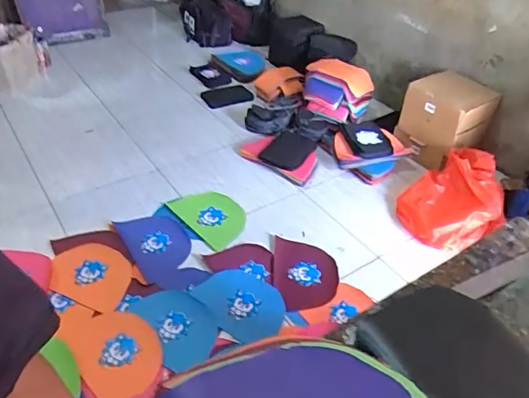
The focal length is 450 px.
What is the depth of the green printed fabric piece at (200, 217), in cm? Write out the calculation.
Edge pixels: (173, 199), (225, 248)
Real size ≈ 25.0 cm
Apparent size = √((225 − 173)² + (248 − 199)²) = 71 px
Depth = focal length × real size / apparent size = 450 × 25.0 / 71 = 158.5 cm
